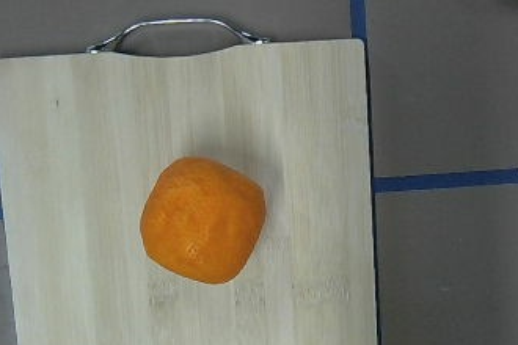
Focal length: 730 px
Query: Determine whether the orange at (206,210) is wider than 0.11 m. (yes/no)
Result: No
